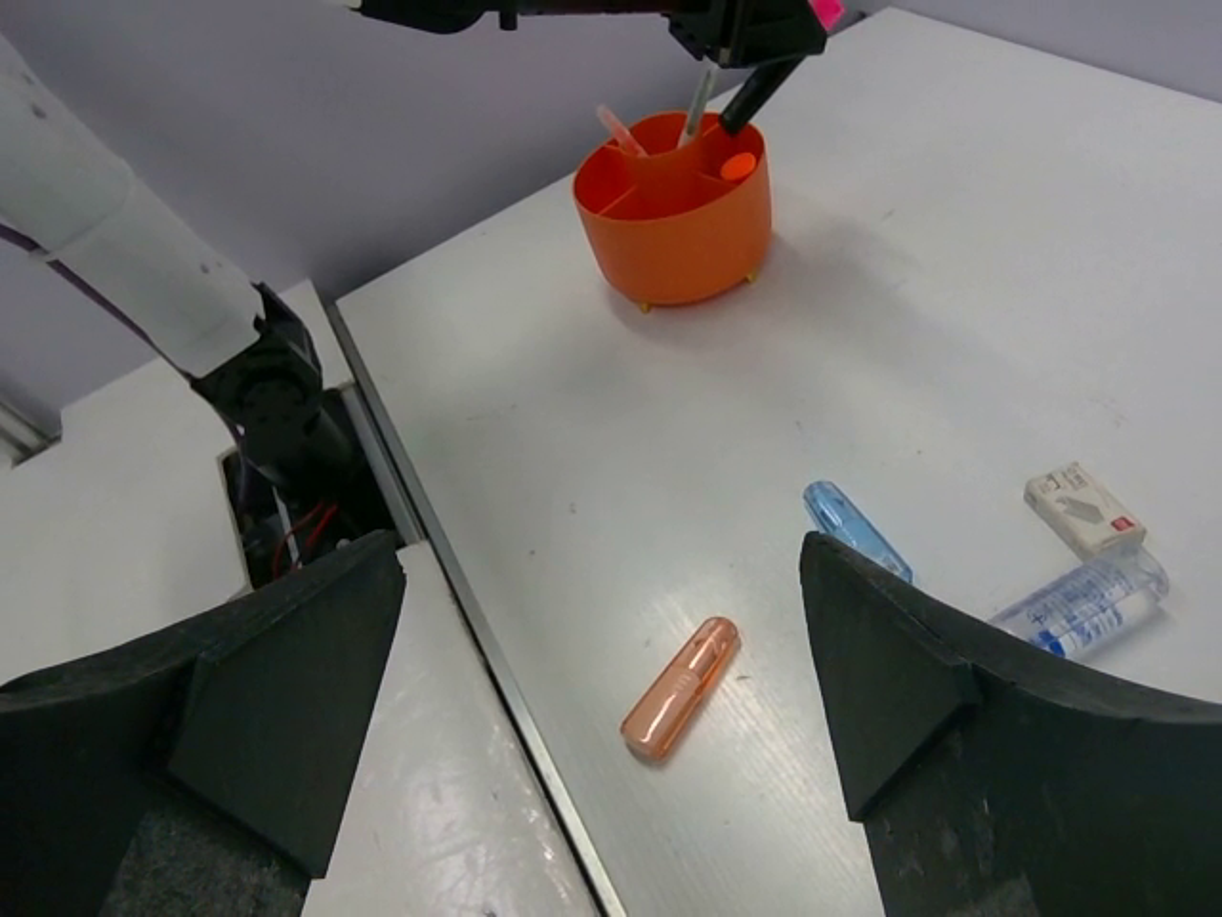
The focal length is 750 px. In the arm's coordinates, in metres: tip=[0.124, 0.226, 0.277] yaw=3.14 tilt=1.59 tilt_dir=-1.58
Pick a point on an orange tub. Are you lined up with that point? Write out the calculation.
Orange tub: at (680, 234)
Where the gripper would land if lowered straight down: (767, 860)
Gap right in the picture ≈ -0.006 m
Gap up in the picture ≈ 0.379 m
Picture right, in the arm's axes = (cos(yaw), sin(yaw)) = (cos(3.14), sin(3.14)) = (-1.000, 0.002)
Picture up, in the arm's axes = (-sin(yaw), cos(yaw)) = (-0.002, -1.000)
Move = gap right × picture right + gap up × picture up = -0.006 × (-1.000, 0.002) + 0.379 × (-0.002, -1.000) = (0.005, -0.379) m
New position = tip + move = (0.124, 0.226) + (0.005, -0.379) = (0.129, -0.153) m
Distance to move = √(0.005² + (-0.379)²) = 0.379 m
Lined up (within 0.02 m)? 0.379 ≥ 0.02, so no
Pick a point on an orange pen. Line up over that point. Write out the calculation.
Orange pen: at (659, 717)
Where the gripper would land if lowered straight down: (767, 860)
Gap right in the picture ≈ -0.046 m
Gap up in the picture ≈ 0.066 m
Picture right, in the arm's axes = (cos(yaw), sin(yaw)) = (cos(3.14), sin(3.14)) = (-1.000, 0.002)
Picture up, in the arm's axes = (-sin(yaw), cos(yaw)) = (-0.002, -1.000)
Move = gap right × picture right + gap up × picture up = -0.046 × (-1.000, 0.002) + 0.066 × (-0.002, -1.000) = (0.046, -0.066) m
New position = tip + move = (0.124, 0.226) + (0.046, -0.066) = (0.170, 0.160) m
Distance to move = √(0.046² + (-0.066)²) = 0.080 m
Lined up already (within 0.02 m)? 0.080 ≥ 0.02, so no
